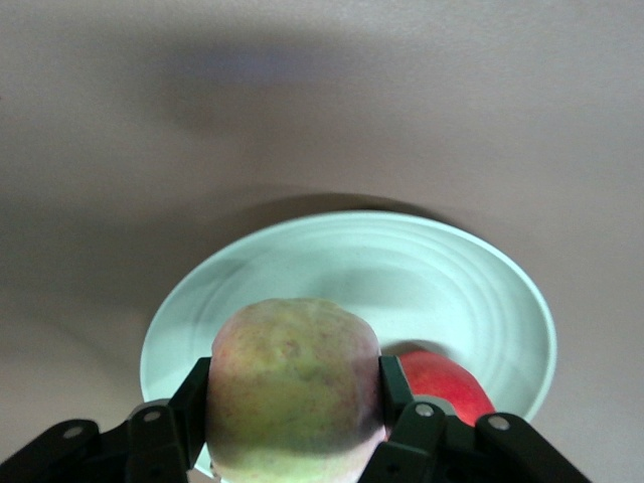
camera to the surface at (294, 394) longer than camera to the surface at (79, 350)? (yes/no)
no

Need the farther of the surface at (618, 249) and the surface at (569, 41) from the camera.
The surface at (618, 249), by depth.

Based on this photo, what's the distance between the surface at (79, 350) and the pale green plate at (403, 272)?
The distance is about 18.9 cm.

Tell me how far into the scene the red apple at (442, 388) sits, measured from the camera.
About 19.4 cm.

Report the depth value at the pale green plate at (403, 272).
Close to 20.1 cm.

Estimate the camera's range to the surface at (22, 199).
The surface at (22, 199) sits about 18.0 cm away.

